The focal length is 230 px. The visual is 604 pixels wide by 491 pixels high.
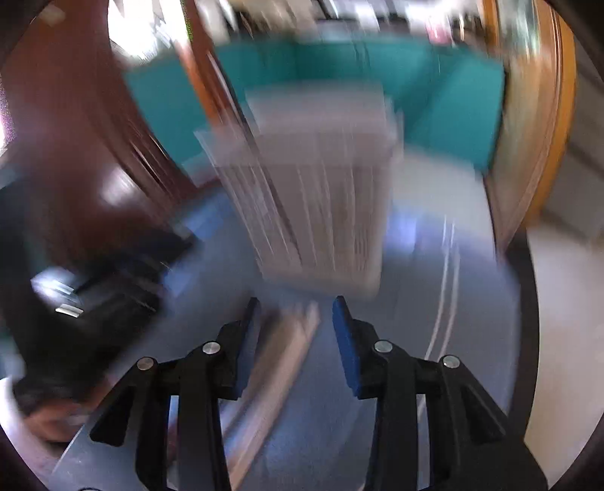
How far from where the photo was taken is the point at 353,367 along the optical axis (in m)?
0.070

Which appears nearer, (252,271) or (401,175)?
(252,271)

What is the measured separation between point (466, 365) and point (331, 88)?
151.2cm

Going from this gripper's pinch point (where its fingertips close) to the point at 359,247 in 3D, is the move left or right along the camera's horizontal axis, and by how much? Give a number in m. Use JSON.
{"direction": "right", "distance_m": 0.048}

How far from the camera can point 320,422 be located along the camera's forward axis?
0.478 ft

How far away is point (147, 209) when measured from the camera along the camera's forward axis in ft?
0.722

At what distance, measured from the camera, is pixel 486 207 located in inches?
35.38

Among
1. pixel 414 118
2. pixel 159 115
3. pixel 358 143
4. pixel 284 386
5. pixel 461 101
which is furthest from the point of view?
pixel 414 118

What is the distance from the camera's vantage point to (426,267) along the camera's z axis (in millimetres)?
226

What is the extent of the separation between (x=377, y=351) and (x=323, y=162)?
4.35 inches

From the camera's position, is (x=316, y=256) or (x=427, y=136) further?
(x=427, y=136)

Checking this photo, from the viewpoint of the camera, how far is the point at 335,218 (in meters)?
0.171

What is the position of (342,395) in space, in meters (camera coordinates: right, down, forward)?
(0.036, 0.123, 0.159)

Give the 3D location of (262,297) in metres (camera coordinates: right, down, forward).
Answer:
(-0.038, 0.054, 0.239)

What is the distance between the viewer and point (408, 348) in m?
0.174

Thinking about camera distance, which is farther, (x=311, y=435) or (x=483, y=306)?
(x=483, y=306)

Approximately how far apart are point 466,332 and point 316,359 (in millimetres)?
145

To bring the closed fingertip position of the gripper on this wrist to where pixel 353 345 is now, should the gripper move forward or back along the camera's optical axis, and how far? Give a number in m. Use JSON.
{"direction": "back", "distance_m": 0.050}

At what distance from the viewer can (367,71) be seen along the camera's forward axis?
1.016 meters

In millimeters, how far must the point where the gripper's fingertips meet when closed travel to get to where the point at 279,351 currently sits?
91

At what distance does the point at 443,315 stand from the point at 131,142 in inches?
14.32

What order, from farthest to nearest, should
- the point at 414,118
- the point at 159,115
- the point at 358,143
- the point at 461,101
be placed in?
the point at 414,118 → the point at 461,101 → the point at 159,115 → the point at 358,143

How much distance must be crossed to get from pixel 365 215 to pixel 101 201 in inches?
10.04

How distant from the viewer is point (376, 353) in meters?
0.072

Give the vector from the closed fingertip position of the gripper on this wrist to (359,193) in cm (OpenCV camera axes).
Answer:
(3.9, -7.1, 1.8)

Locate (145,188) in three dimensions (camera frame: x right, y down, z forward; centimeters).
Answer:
(-17.0, -6.3, 21.3)

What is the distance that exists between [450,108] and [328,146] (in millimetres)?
1340
